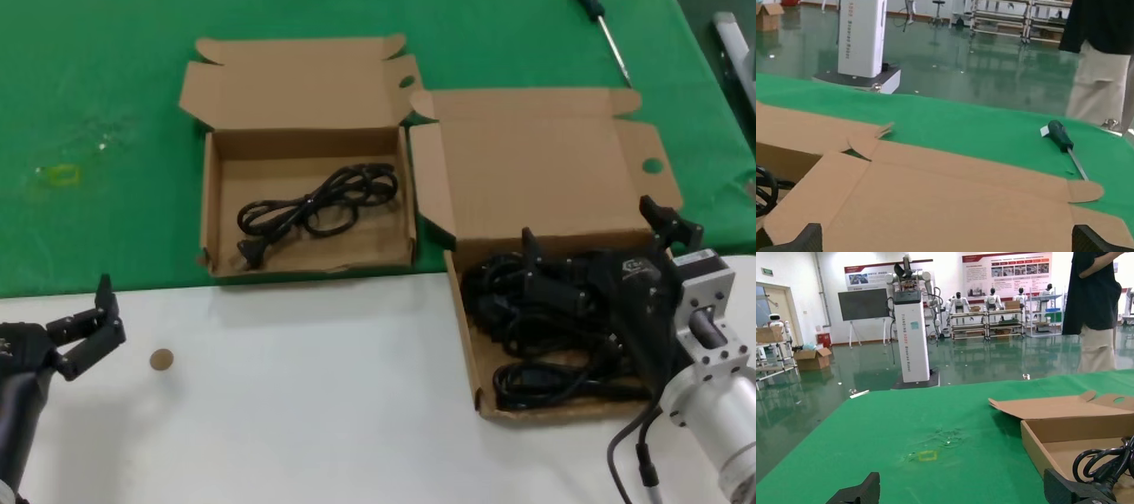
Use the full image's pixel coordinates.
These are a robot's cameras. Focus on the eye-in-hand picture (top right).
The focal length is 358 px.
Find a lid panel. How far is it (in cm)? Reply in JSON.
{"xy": [945, 210], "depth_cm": 36.9}
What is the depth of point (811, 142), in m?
0.48
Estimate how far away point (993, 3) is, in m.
5.95
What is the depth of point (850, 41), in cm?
251.2
